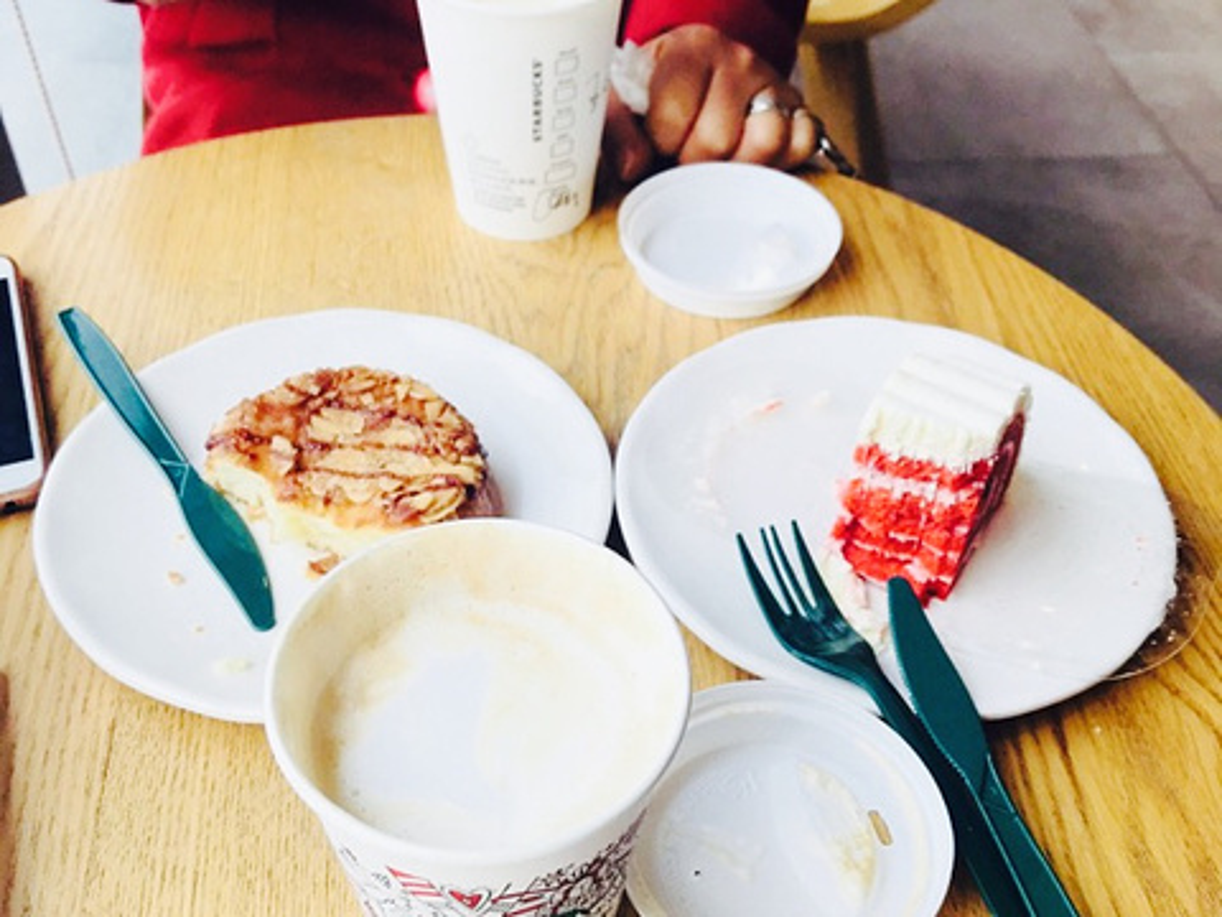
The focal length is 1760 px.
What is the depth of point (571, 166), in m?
0.697
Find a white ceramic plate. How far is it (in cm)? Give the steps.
Pixel: (161, 564)
Endpoints: (44, 589), (553, 375)
Size in the image = sqrt((553 - 44)^2 + (589 - 375)^2) = 552 px
Actual size: about 18.7 cm
Distance from the camera = focal length * actual size / size in the image = 1760 * 18.7 / 552 = 59.6 cm
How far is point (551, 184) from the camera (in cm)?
70.0
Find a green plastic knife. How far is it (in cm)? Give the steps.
Pixel: (179, 469)
Endpoints: (67, 309), (273, 625)
Size in the image = sqrt((273 - 67)^2 + (625 - 309)^2) = 377 px
Actual size: about 12.6 cm
Distance from the camera = focal length * actual size / size in the image = 1760 * 12.6 / 377 = 58.8 cm
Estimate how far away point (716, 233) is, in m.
0.726
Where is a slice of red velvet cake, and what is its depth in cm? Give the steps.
Pixel: (930, 472)
Endpoints: (879, 582), (976, 368)
Size in the image = sqrt((976 - 879)^2 + (582 - 368)^2) = 235 px
Actual size: about 7.8 cm
Distance from the camera = focal length * actual size / size in the image = 1760 * 7.8 / 235 = 58.4 cm
